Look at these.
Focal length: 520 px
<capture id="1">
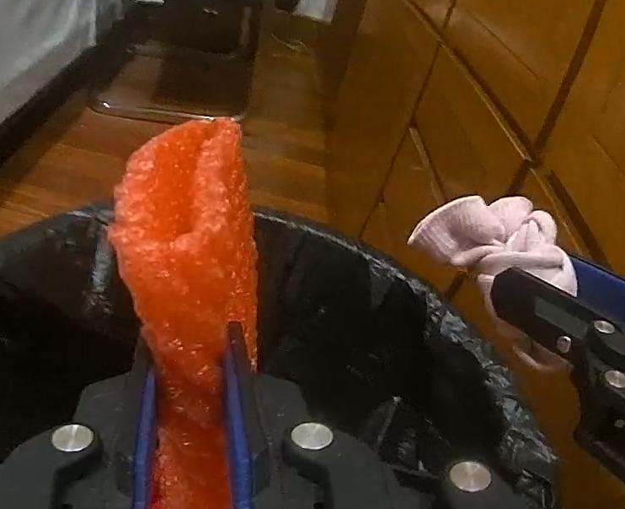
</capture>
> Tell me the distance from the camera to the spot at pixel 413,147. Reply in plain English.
Roughly 79.3 centimetres.
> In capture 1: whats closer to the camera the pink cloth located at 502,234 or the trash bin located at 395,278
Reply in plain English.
I'd say the pink cloth.
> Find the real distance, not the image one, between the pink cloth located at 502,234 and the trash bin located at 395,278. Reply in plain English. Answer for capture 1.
Best guess: 17.7 centimetres.
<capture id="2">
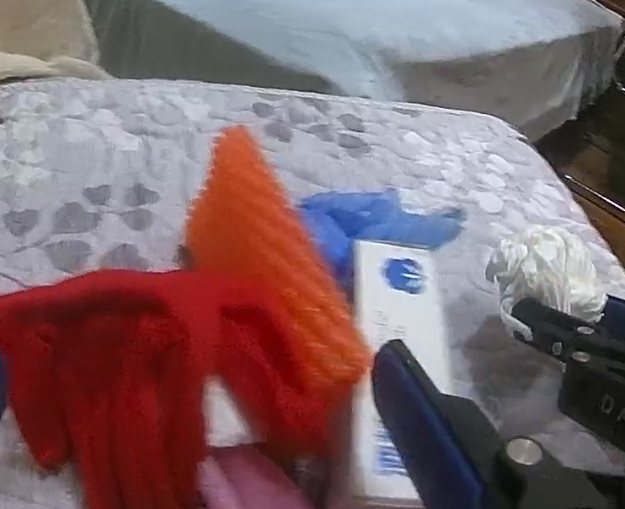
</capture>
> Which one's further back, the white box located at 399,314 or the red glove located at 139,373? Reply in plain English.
Farther: the white box
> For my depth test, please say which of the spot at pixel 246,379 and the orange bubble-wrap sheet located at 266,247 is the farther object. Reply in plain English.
The orange bubble-wrap sheet located at 266,247 sits farther back.
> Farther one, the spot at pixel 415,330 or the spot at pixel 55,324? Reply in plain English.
It would be the spot at pixel 415,330.
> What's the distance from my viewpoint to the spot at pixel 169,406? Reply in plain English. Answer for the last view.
Its depth is about 13.8 centimetres.
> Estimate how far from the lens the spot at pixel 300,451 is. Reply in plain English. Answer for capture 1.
The spot at pixel 300,451 sits about 7.8 centimetres away.
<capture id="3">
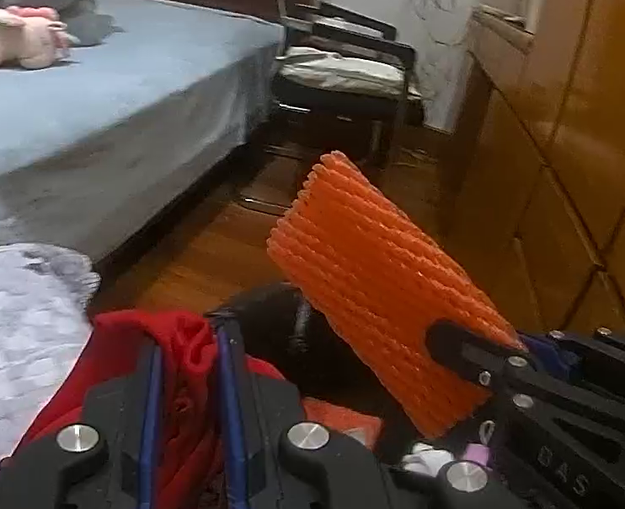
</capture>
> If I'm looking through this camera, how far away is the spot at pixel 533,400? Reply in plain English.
Its depth is about 14.6 centimetres.
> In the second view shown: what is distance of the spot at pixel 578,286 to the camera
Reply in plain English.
Around 20.8 centimetres.
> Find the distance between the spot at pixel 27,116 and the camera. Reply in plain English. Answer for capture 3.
Roughly 80.0 centimetres from the viewpoint.
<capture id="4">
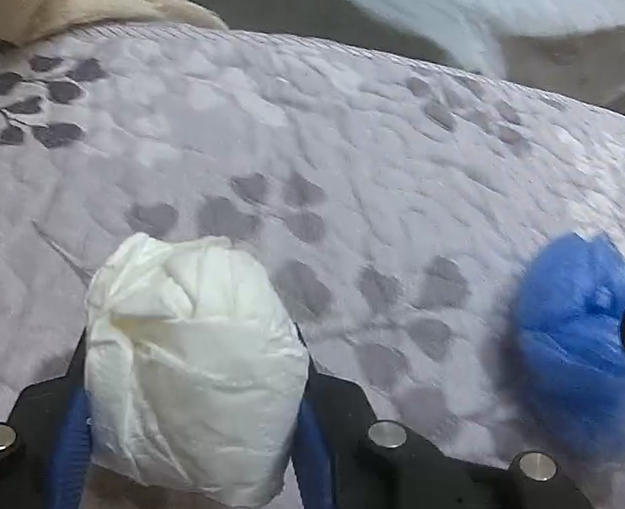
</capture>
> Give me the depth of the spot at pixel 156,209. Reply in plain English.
I'd say 20.1 centimetres.
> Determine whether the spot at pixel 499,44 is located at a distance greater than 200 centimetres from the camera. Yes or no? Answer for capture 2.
no
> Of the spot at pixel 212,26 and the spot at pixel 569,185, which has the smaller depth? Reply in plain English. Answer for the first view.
The spot at pixel 569,185 is closer to the camera.
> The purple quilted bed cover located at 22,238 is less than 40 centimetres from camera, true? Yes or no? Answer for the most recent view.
yes
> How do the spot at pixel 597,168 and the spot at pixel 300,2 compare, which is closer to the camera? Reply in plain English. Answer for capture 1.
The nearer one is the spot at pixel 597,168.
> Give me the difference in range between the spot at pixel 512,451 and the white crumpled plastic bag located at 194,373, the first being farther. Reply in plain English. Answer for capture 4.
7.8 centimetres.
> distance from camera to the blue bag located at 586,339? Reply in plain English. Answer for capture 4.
The blue bag located at 586,339 sits about 16.4 centimetres away.
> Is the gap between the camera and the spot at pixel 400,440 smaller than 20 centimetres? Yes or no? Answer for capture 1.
no
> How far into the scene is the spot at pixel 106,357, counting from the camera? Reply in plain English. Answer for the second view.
The camera is 13.8 centimetres from the spot at pixel 106,357.
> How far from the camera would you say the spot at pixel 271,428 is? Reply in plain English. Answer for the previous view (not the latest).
Around 8.4 centimetres.
